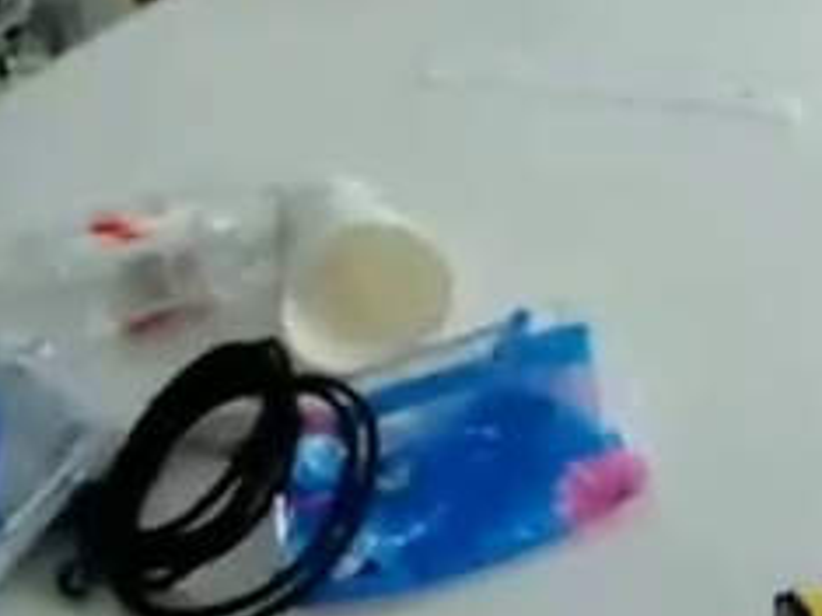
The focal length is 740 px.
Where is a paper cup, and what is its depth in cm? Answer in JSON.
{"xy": [369, 274], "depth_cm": 29.6}
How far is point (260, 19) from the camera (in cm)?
76.0
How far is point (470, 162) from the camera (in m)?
0.441
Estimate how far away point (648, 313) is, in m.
0.313
